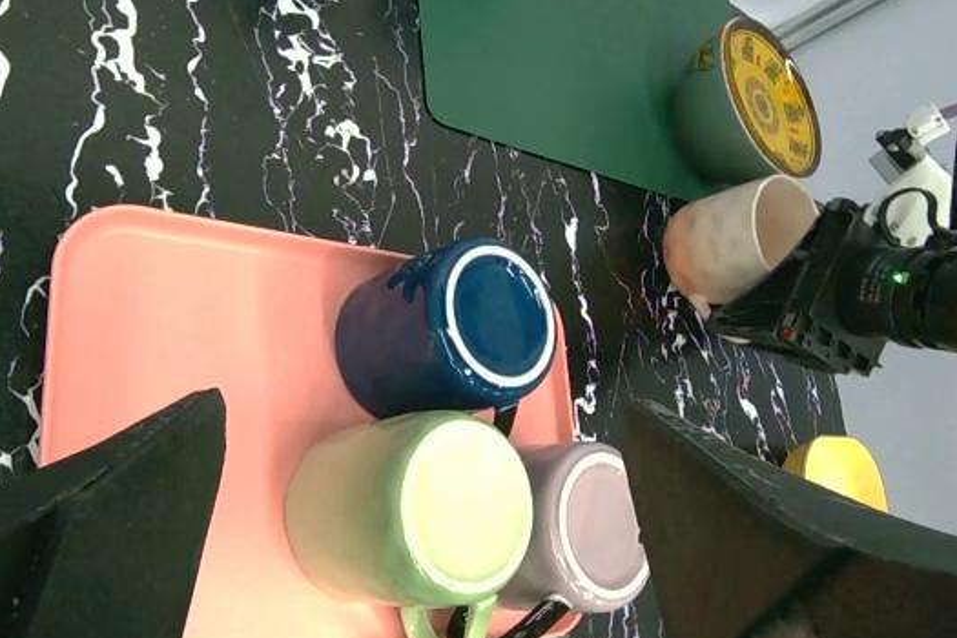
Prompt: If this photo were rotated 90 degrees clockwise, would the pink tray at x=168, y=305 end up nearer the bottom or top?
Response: top

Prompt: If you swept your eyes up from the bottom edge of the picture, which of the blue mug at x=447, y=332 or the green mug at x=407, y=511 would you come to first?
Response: the green mug

